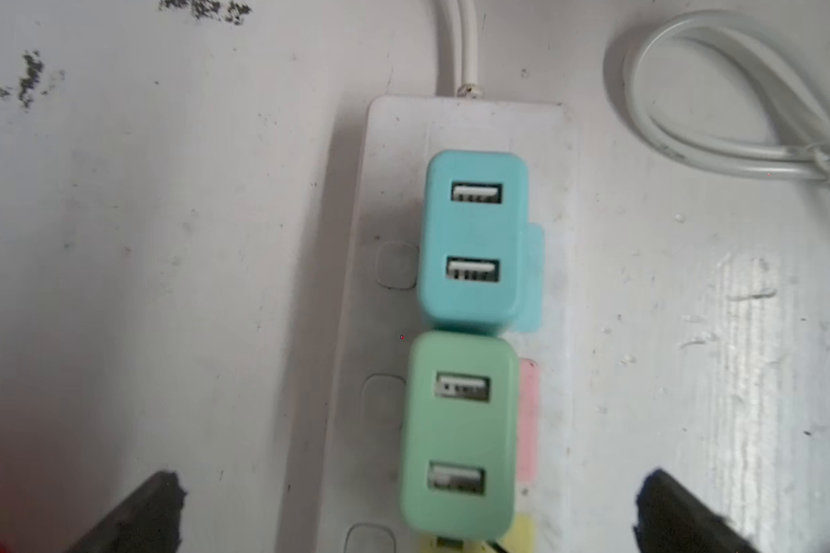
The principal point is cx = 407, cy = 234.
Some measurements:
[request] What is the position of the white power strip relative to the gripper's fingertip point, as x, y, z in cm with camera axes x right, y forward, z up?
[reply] (-1.2, 4.6, -3.9)
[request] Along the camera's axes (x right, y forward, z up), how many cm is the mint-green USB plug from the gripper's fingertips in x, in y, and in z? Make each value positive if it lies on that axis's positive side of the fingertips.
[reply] (1.3, 1.2, 1.7)
